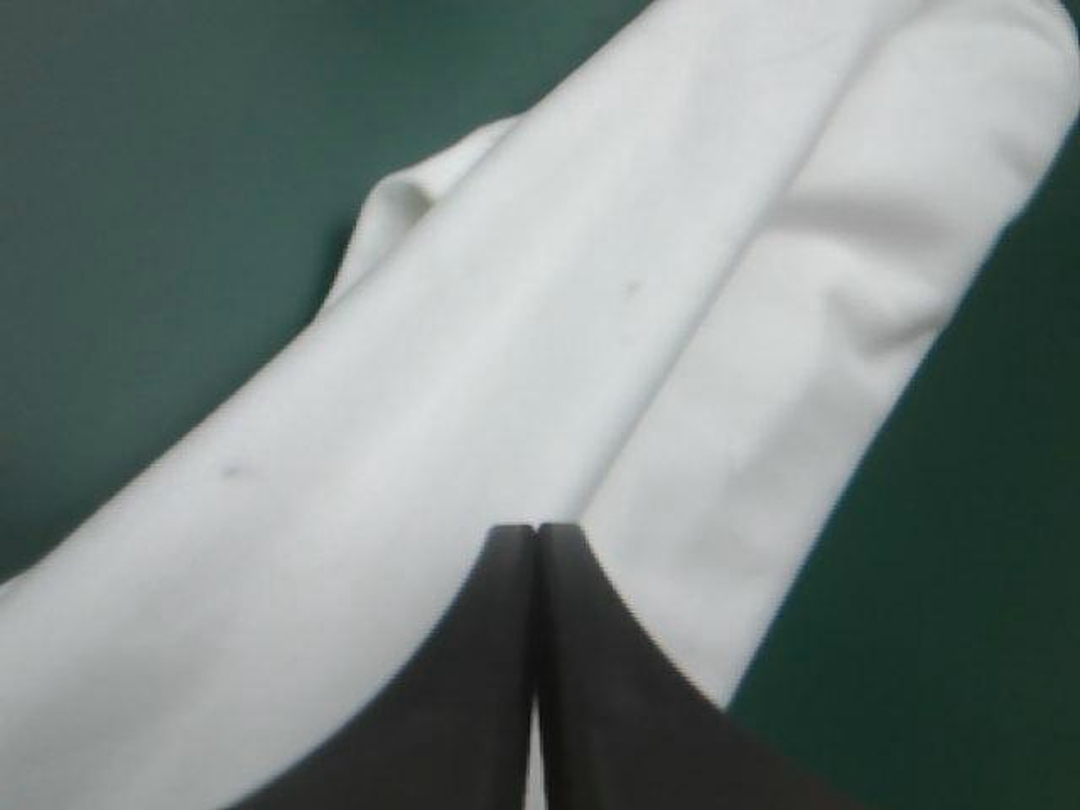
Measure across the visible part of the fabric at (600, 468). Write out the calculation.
True size: about 14.9 cm
Edges: (354, 238), (766, 623)
Apparent size = sqrt((766 - 354)^2 + (623 - 238)^2) = 564 px
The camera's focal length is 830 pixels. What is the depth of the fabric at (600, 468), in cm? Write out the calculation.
Distance = focal length * true size / apparent size = 830 * 14.9 / 564 = 21.9 cm
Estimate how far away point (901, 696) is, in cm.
24.6
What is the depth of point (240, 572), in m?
0.16
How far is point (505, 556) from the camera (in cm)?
10.3
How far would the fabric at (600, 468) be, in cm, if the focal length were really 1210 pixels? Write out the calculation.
Distance = focal length * true size / apparent size = 1210 * 14.9 / 564 = 32.0 cm
